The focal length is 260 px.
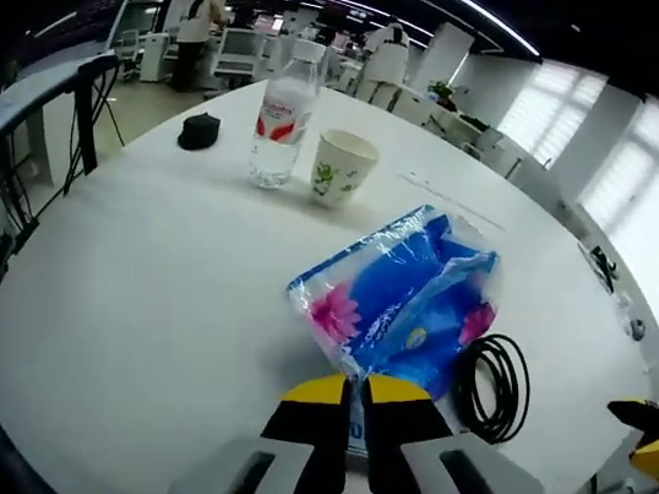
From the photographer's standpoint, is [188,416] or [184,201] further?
[184,201]

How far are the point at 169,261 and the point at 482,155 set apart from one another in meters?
3.430

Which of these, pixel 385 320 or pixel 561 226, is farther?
pixel 561 226

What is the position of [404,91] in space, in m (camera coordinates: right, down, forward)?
(0.844, -1.876, 2.597)

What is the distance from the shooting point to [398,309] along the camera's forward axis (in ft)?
0.413

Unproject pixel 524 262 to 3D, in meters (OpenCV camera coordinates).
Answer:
(0.412, 0.029, 0.435)

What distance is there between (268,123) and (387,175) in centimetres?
26.5

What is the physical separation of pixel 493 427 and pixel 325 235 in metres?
0.265

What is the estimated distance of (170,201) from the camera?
9.52 inches

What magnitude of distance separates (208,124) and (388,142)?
44.0cm

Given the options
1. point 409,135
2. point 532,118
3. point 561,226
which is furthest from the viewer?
point 532,118

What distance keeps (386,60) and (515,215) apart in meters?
2.339

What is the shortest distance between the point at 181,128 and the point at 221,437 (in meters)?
0.435

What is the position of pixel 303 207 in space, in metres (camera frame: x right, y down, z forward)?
(-0.032, -0.046, 0.304)

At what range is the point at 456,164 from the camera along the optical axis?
28.75 inches

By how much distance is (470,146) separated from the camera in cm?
270.7

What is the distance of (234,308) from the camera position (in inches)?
7.48

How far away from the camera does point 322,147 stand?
269 mm

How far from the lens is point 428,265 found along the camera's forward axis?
0.152 m

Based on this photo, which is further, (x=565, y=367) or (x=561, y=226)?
(x=561, y=226)

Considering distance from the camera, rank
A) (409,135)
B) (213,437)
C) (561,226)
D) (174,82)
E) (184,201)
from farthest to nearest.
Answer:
1. (174,82)
2. (561,226)
3. (409,135)
4. (184,201)
5. (213,437)

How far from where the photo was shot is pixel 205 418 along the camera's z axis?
0.412 ft

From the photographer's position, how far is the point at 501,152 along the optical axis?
8.827ft
